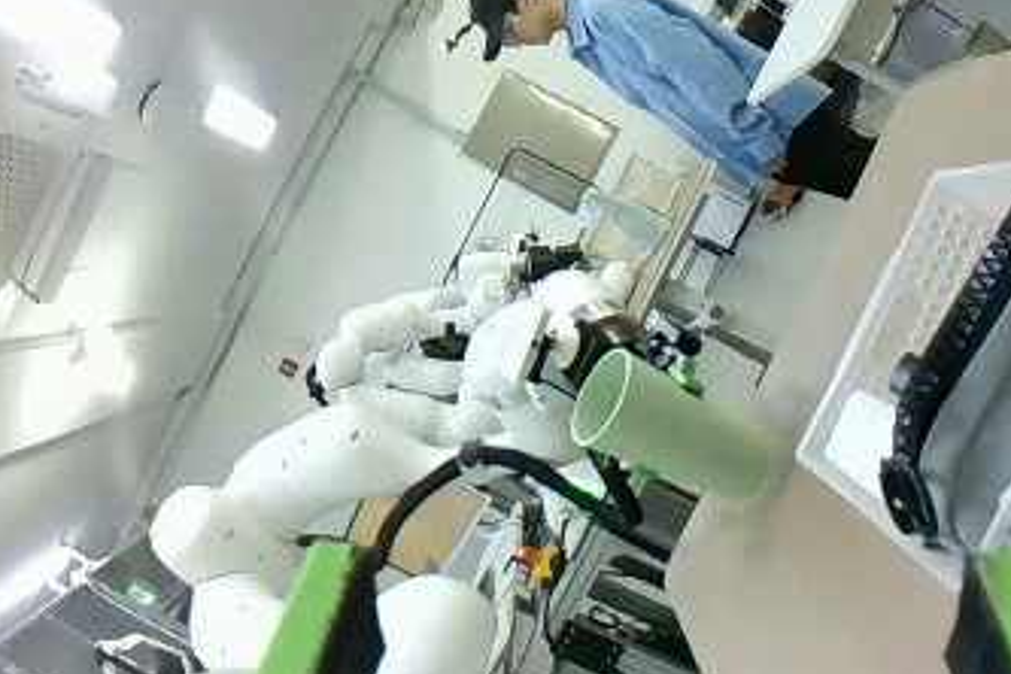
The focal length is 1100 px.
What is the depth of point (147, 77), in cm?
327.8
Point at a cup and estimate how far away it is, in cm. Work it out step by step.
Position in the image: (636, 417)
Edges: (653, 472), (691, 396)
Span in the image = √((691 - 653)² + (472 - 396)²) = 85 px
Actual span ≈ 7.2 cm
Depth = focal length × actual span / span in the image = 1100 × 7.2 / 85 = 93.2 cm
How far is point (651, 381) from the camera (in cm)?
90.4
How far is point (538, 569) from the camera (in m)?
2.48
